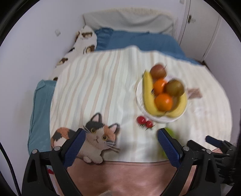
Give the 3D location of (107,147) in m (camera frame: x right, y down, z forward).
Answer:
(-0.035, 0.115, 0.209)

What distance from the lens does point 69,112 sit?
253 millimetres

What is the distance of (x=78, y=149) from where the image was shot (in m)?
0.08

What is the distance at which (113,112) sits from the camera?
0.845ft

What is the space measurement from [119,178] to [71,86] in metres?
0.34

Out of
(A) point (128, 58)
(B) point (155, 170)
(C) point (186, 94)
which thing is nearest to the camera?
(B) point (155, 170)

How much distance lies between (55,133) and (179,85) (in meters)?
0.41

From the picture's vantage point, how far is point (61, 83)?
0.31 metres

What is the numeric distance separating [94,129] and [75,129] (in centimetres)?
5.8

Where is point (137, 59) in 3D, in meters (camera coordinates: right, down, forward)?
(0.061, -0.165, 0.328)

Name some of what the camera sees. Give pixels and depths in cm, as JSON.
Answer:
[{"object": "patterned pillow", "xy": [86, 39], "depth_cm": 87.2}, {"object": "striped blanket", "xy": [98, 84], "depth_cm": 29.2}, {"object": "white plate", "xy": [139, 98], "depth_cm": 28.1}]

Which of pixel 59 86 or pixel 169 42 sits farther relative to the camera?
pixel 169 42

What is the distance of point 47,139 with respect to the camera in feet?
1.39

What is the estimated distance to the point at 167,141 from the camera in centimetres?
7.9

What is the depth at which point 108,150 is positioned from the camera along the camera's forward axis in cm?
20.8

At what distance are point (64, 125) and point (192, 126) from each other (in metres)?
0.40

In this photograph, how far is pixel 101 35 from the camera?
103.2cm
